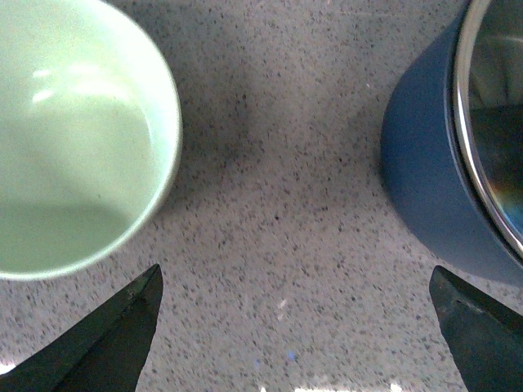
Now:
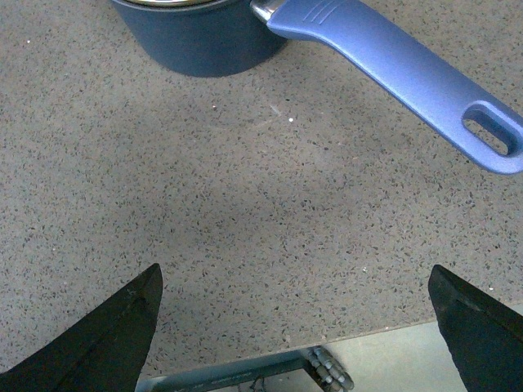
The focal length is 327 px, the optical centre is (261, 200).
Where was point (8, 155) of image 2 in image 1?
hidden
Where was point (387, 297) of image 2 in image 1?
out of view
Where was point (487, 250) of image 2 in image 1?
out of view
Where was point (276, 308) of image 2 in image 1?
out of view
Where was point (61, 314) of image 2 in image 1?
out of view
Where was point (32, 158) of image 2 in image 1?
[188, 304]
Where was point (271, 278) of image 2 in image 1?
out of view
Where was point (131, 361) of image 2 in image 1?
on the gripper
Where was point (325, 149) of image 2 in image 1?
out of view
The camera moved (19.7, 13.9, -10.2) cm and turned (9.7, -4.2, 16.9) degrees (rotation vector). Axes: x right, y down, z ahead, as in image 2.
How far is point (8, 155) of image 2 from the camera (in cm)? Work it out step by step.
Match in image 1: hidden, so can't triangulate
Depth by eye ≈ 28.7 cm
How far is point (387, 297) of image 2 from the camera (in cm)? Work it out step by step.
Match in image 1: out of view, so can't triangulate
Depth by eye ≈ 23.1 cm
